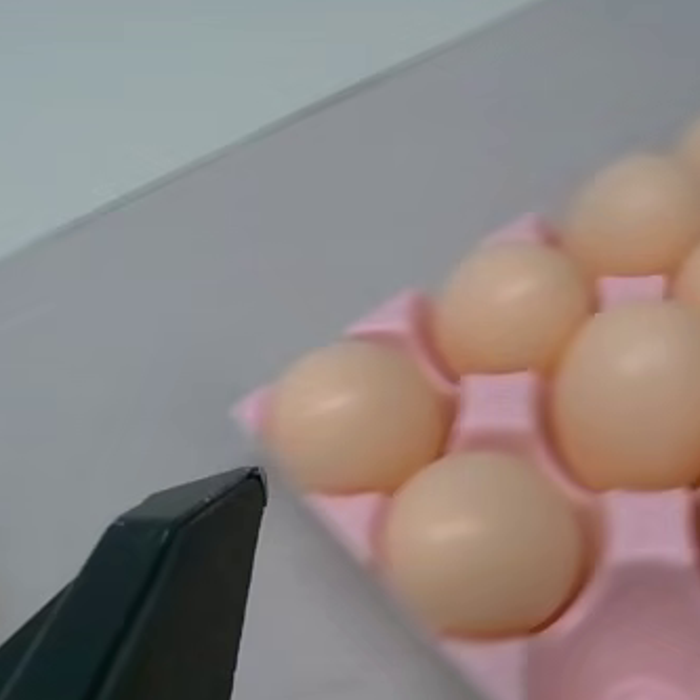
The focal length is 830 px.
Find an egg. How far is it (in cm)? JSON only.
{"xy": [640, 396], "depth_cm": 16.9}
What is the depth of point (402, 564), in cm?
15.2
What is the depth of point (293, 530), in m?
0.203
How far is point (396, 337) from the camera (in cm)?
19.9
